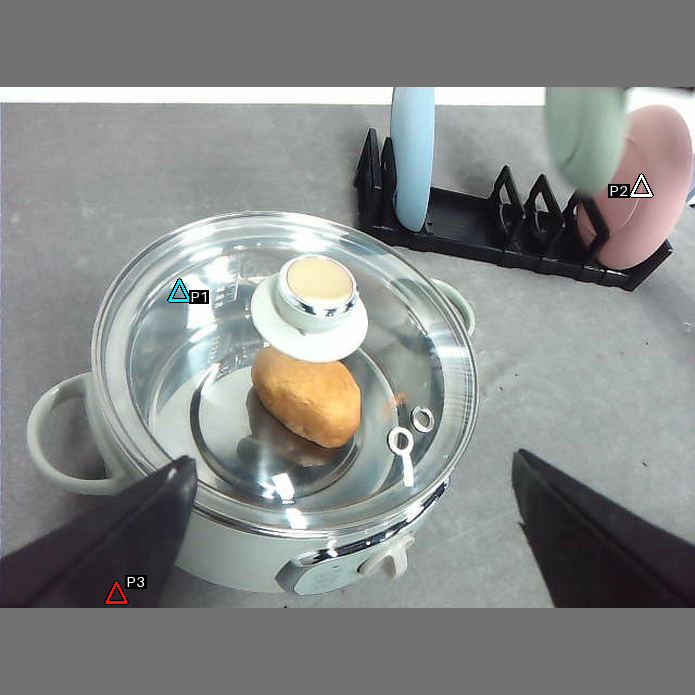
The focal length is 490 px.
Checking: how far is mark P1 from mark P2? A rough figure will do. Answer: 52 cm
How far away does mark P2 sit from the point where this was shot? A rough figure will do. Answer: 57 cm
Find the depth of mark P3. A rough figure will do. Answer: 9 cm
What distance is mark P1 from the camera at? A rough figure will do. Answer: 35 cm
